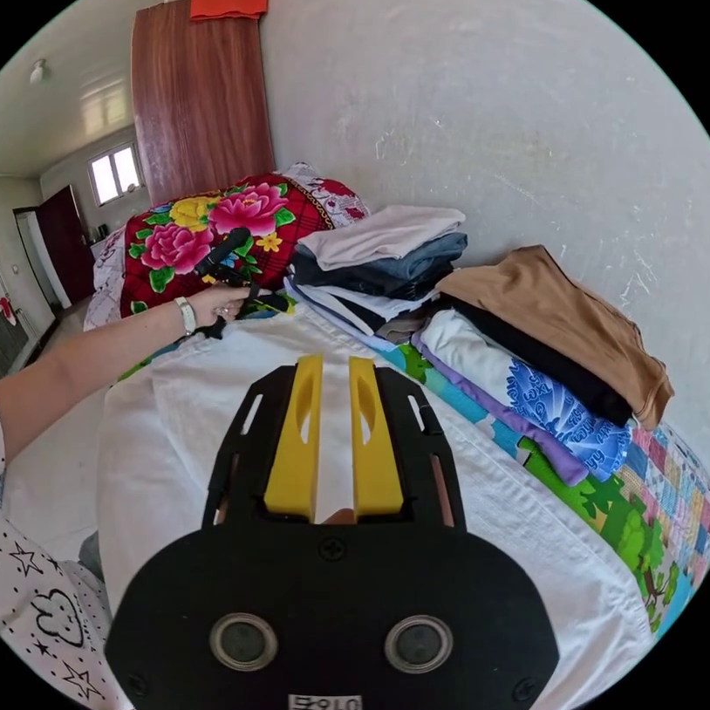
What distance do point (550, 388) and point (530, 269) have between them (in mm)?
350

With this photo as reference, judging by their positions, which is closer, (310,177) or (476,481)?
(476,481)

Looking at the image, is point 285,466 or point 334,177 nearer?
point 285,466

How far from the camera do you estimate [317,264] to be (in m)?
0.62

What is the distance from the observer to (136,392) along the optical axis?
1.537 ft

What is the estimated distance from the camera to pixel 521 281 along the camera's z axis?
1.592ft

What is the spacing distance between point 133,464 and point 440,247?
2.799 feet

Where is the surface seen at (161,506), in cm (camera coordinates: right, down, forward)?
(-33.5, 26.5, 29.7)

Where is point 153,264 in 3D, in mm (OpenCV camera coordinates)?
(-666, -312, 622)

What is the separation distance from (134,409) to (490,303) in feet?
2.69

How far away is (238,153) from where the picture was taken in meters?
1.11

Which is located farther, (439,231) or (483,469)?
(439,231)

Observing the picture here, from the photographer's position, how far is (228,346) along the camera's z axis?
22.58 inches

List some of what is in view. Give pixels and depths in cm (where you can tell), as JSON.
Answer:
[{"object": "jeans", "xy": [173, 432], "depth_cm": 39.5}, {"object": "bright patterned sheet", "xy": [609, 528]}]

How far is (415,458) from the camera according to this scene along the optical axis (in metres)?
0.07

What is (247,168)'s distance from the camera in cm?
120.4

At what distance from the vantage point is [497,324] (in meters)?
0.42

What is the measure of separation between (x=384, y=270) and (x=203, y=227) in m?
0.72
